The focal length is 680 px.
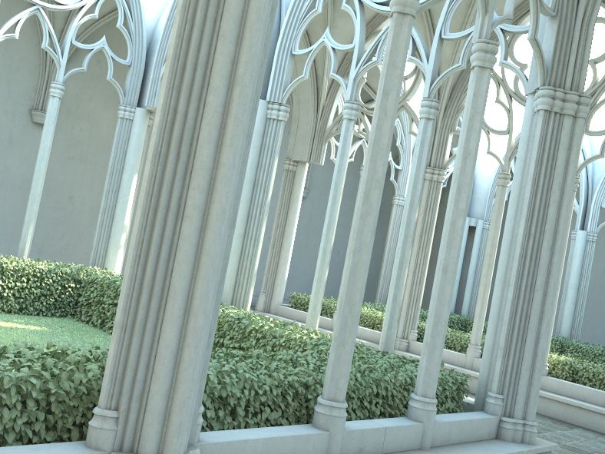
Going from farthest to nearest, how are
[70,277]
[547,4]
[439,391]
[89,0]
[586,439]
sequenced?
[89,0], [70,277], [586,439], [547,4], [439,391]

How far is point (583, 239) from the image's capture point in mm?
19817

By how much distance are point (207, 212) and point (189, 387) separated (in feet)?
3.23

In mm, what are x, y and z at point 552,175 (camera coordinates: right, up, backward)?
(2638, 543, -7217)

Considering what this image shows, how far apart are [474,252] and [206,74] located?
1927cm

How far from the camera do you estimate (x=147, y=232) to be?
380 centimetres

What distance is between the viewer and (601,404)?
432 inches

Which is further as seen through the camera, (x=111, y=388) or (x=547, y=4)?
(x=547, y=4)

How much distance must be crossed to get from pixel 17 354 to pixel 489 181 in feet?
66.0

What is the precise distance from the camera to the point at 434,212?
45.0ft

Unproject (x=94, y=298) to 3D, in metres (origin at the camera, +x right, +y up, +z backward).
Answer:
(-3.48, -1.20, -11.38)

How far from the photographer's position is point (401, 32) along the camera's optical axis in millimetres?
5271

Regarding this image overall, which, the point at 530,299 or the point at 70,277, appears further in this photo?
the point at 70,277

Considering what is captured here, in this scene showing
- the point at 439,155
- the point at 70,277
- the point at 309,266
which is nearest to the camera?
the point at 70,277

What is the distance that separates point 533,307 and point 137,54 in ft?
30.1

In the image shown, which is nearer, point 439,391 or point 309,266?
point 439,391

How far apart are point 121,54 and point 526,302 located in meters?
13.6

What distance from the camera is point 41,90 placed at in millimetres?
16050

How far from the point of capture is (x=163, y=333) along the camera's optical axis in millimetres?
3795

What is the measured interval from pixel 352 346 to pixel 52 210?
13.2m

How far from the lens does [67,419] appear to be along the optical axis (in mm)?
4010

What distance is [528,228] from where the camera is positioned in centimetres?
717

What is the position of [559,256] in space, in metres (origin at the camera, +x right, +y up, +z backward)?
(2.69, -0.31, -7.18)
